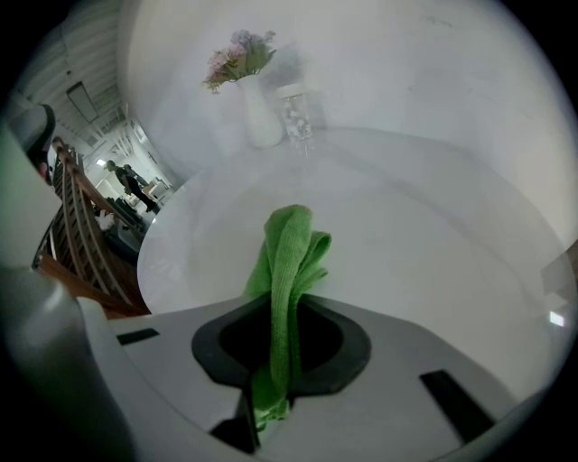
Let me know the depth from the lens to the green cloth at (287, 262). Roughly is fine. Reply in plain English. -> From the lens, the green cloth at (287, 262) is about 10 cm away.
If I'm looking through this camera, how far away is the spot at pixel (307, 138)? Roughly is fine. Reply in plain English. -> In this image, the depth of the spot at pixel (307, 138) is roughly 34 cm.
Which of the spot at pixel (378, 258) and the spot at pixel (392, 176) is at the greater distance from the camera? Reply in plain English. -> Between the spot at pixel (392, 176) and the spot at pixel (378, 258), the one that lies farther from the camera is the spot at pixel (392, 176).
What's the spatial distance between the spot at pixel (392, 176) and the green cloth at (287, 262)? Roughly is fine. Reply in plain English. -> The Euclidean distance from the spot at pixel (392, 176) to the green cloth at (287, 262) measures 21 cm.
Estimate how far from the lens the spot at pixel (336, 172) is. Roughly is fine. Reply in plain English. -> Looking through the camera, the spot at pixel (336, 172) is about 21 cm away.
